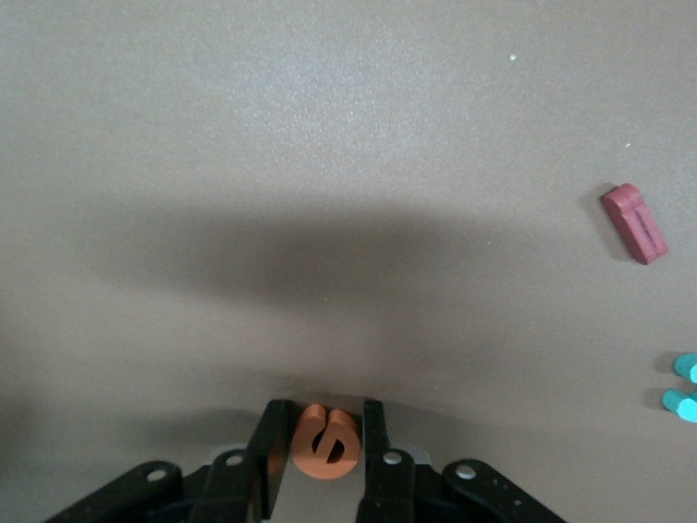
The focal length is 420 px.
<question>Please tell me the depth of pixel [50, 469] as seen from the camera.</question>
<answer>Roughly 157 mm.</answer>
<question>What's the z-distance of pixel [125, 20] from the camera?</question>
<answer>Depth: 126 mm.</answer>
<question>Estimate depth: pixel [291, 445].</question>
<answer>I'd estimate 152 mm.</answer>
<question>the depth at pixel [404, 48]?</question>
<answer>Roughly 130 mm from the viewpoint.</answer>
